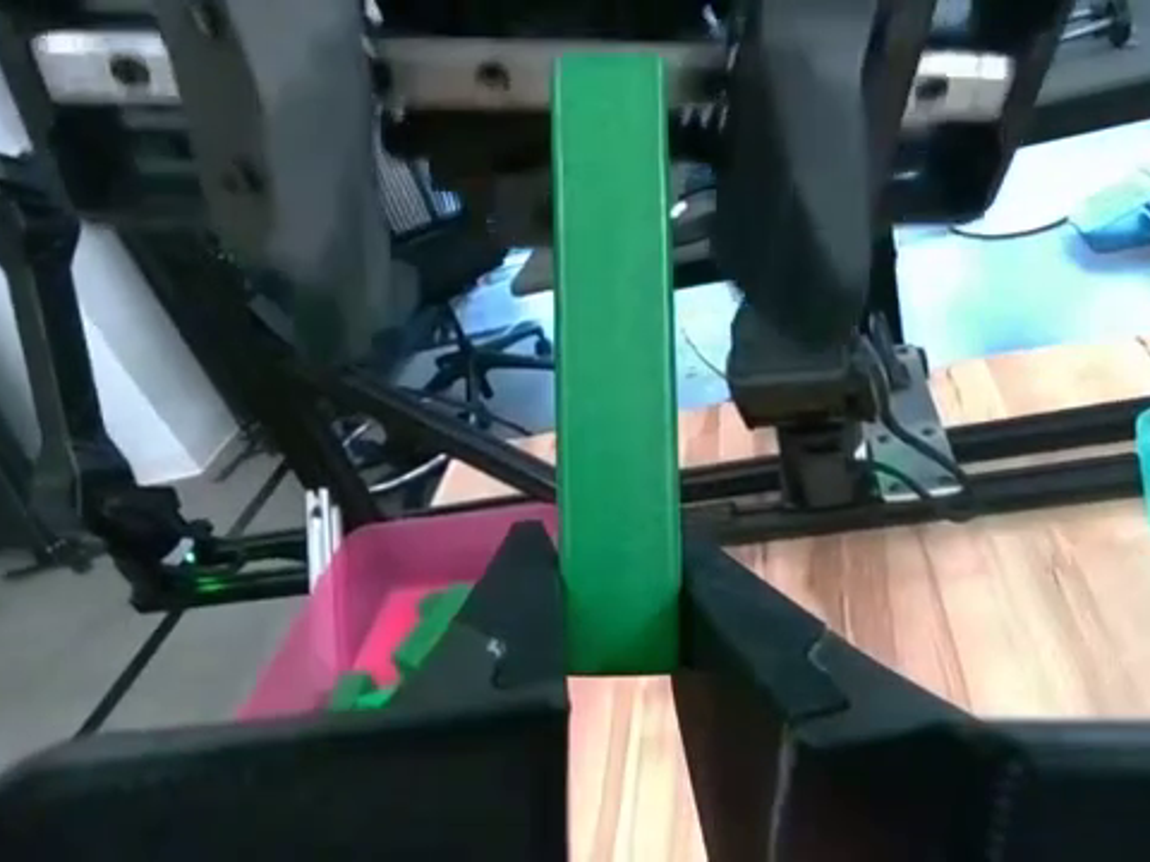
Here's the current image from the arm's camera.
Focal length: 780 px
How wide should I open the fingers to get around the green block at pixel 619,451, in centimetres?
1.2 cm
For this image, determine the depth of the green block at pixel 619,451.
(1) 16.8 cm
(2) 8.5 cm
2
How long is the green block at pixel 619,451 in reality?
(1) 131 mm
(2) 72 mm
2
